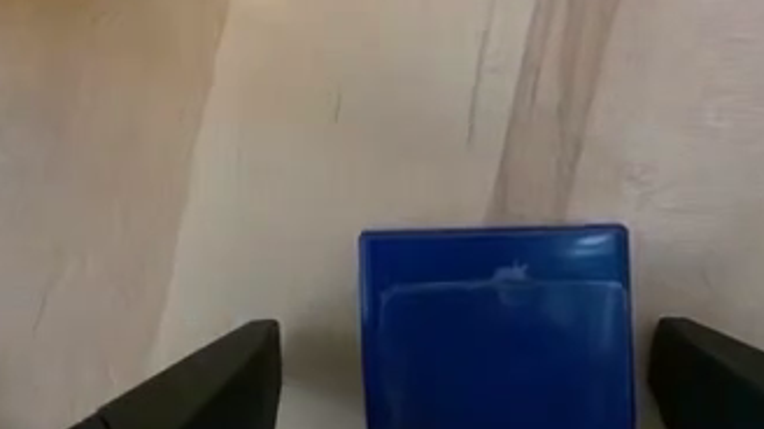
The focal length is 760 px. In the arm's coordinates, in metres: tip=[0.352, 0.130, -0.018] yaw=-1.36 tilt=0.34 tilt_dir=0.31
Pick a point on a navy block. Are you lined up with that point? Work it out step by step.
Navy block: pixel (501, 418)
Where the gripper would land: (474, 346)
Gap right in the image ≈ 0.002 m
Gap up in the image ≈ -0.004 m
Image right, in the arm's axes = (cos(yaw), sin(yaw)) = (cos(-1.36), sin(-1.36)) = (0.209, -0.978)
Image up, in the arm's axes = (-sin(yaw), cos(yaw)) = (0.978, 0.209)
Move = gap right · image right + gap up · image up = 0.002 · (0.209, -0.978) + (-0.004) · (0.978, 0.209) = (-0.003, -0.003) m
Target = tip + move = (0.352, 0.130) + (-0.003, -0.003) = (0.349, 0.127) m
Length of the move = √((-0.003)² + (-0.003)²) = 0.004 m
Lined up (within 0.02 m)? 0.004 < 0.02, so yes
